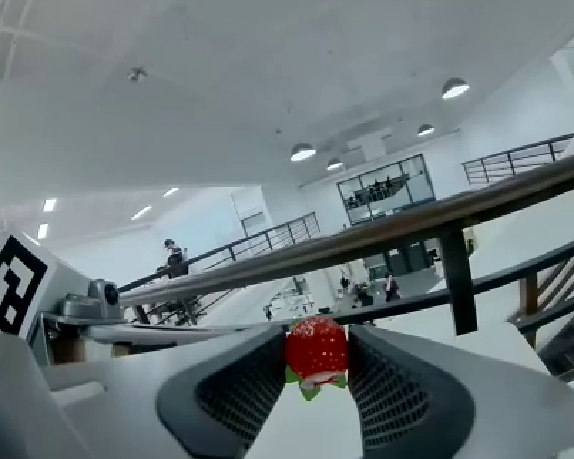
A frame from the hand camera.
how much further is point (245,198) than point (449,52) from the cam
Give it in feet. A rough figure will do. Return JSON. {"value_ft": 11}
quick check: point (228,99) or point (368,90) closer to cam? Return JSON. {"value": "point (228,99)"}
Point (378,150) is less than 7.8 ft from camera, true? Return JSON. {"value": false}
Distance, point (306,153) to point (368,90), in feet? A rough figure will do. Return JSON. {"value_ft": 8}
